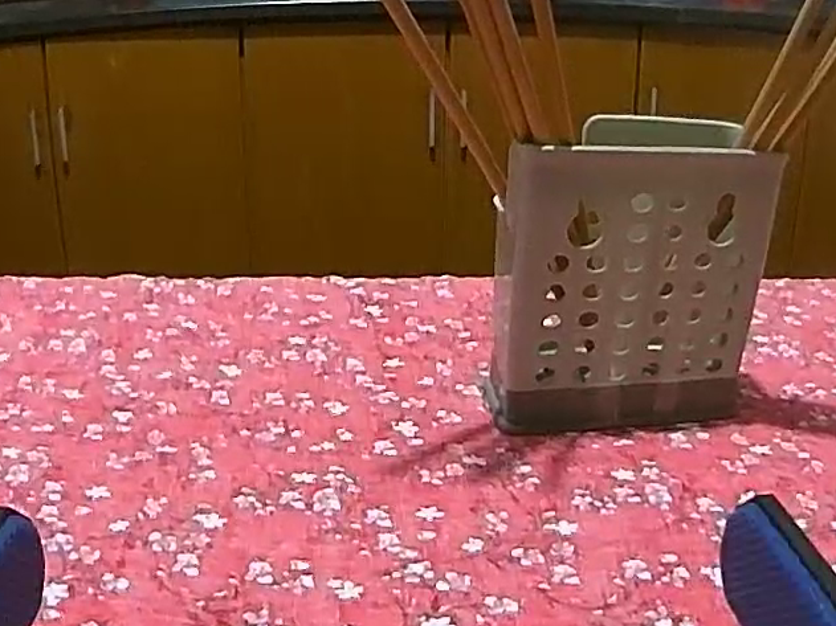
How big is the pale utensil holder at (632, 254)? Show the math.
True size ≈ 15.7 cm
Edge pixels: (623, 427), (647, 117)
Size in the image = √((647 − 623)² + (427 − 117)²) = 311 px
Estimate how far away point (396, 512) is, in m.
0.33
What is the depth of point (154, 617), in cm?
27.2
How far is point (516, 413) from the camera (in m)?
0.39
